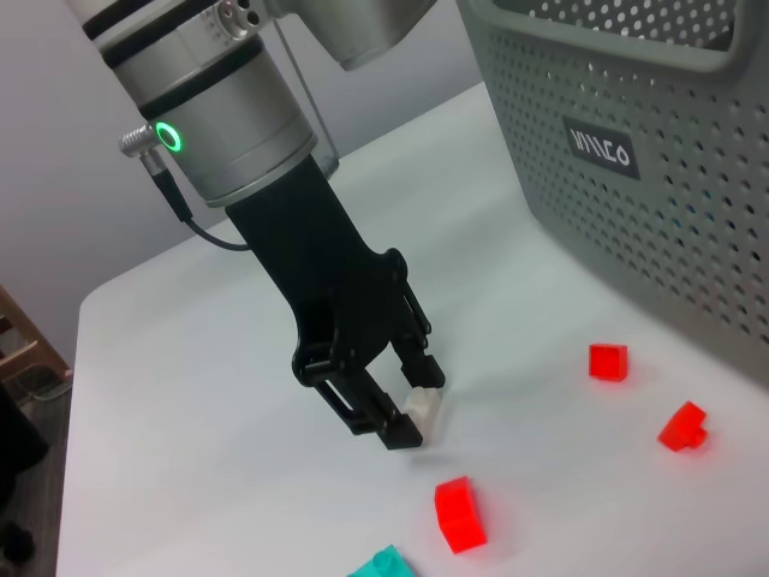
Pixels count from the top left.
Which thirds line would the small red block at 685,432 have to cross the centre of the frame to reach: left or right?
Answer: left
Which direction, right or left, in the image should the small white block at 423,403 be carried to place it onto the small red block at 685,432?
Answer: right
Gust hitting the grey-green storage bin at 633,125 on its outward-facing side: would it move right or left in the photo?
Answer: left
